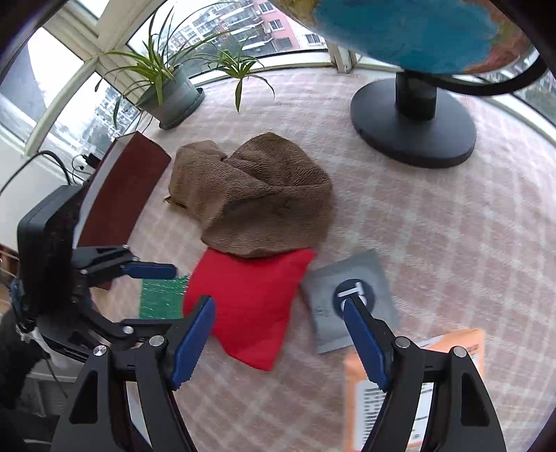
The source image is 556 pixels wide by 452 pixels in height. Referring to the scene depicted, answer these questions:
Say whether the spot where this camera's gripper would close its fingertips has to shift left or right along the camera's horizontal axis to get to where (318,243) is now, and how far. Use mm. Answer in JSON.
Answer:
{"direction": "right", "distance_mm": 36}

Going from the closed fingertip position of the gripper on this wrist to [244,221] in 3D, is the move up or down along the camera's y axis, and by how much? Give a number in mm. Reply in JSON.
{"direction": "up", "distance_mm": 55}

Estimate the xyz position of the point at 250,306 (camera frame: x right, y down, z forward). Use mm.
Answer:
(-21, 50, 158)

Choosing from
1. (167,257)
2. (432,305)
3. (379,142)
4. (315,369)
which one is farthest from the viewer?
(167,257)

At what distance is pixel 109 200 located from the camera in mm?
294

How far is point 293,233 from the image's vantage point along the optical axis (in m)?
0.20

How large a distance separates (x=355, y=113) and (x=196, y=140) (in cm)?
29.2

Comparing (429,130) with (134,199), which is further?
(134,199)

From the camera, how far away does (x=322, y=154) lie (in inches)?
9.25

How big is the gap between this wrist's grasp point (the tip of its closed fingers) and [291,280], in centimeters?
3.3

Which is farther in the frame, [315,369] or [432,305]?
[315,369]

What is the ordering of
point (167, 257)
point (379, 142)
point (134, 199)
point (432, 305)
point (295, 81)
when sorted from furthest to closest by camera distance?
point (134, 199), point (295, 81), point (167, 257), point (379, 142), point (432, 305)

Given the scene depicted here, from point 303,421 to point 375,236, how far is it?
0.19m

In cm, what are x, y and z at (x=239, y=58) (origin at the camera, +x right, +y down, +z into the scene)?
(-6.9, -32.3, 27.2)

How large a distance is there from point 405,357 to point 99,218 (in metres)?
0.44

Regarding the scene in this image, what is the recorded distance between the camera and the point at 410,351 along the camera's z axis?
0.06 m

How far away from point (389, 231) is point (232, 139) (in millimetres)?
269

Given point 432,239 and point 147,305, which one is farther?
point 147,305

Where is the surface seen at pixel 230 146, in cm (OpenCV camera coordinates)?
(-7.5, -14.9, 30.7)

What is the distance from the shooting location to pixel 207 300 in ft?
0.34

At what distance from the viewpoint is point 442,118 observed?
17.1 centimetres

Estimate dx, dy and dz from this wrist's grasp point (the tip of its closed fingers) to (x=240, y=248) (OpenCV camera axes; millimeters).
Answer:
(-34, -31, 51)

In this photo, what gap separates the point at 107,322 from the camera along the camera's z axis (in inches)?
4.56

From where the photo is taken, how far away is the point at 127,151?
11.36 inches

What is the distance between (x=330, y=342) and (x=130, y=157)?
41.6 cm

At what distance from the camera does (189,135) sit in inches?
15.00

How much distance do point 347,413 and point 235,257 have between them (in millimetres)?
157
